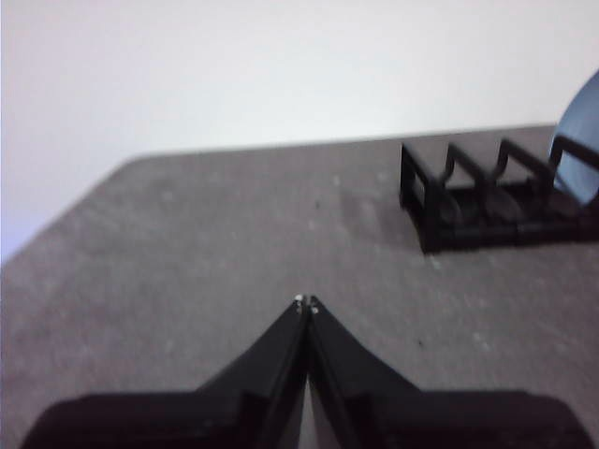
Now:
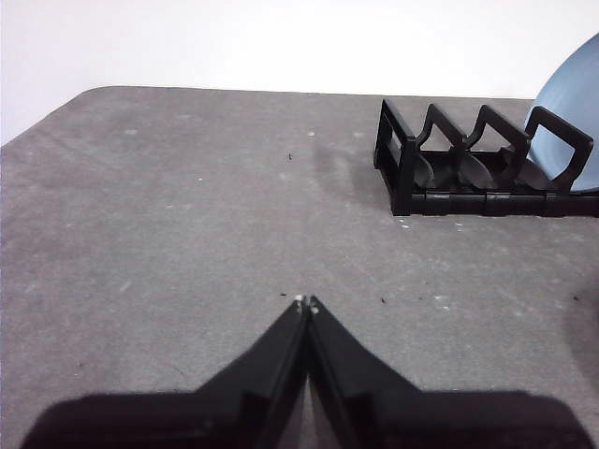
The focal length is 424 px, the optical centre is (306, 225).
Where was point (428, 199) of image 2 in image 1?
[457, 236]
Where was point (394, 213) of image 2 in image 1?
[424, 252]
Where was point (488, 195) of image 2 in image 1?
[518, 227]
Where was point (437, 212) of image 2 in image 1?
[468, 247]
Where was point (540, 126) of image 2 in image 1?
[565, 153]
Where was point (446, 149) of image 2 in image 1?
[471, 185]
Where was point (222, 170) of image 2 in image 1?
[253, 224]
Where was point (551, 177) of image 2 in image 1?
[582, 203]
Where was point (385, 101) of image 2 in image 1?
[404, 146]
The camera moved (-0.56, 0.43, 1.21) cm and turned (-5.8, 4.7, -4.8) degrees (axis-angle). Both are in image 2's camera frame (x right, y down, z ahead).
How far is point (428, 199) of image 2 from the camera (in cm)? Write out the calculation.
Same point in image 1: (457, 236)
Lens distortion: small
Corrected for the turn = (457, 236) rotated by (5.8, -4.7, 4.8) degrees = (419, 204)
Disparity in x = 419 − 428 = -9 px, too small to triangulate
Depth ≈ 39.8 cm
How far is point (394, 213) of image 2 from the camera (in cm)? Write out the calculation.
Same point in image 1: (424, 252)
Lens distortion: small
Corrected for the turn = (424, 252) rotated by (5.8, -4.7, 4.8) degrees = (386, 217)
Disparity in x = 386 − 394 = -8 px, too small to triangulate
Depth ≈ 40.2 cm
